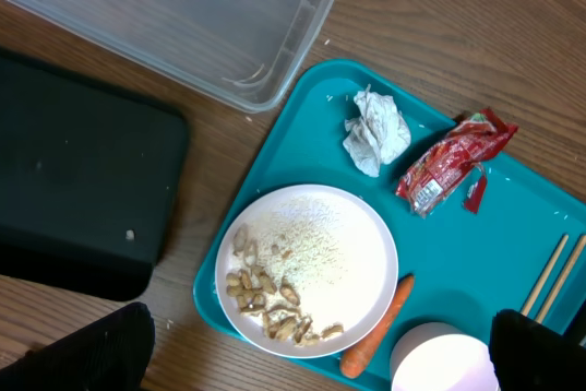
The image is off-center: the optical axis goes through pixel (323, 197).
Hey, could you tell me where the red wrapper sits relative to the gripper camera? Give me x, y, z in cm, with the axes defined as x right, y up, z forward.
[15.0, 5.5, 35.3]

How many cm is the white tissue from the camera along each axis? The axes are x right, y up, z forward; give signed x, y, z.
[5.0, 5.1, 32.8]

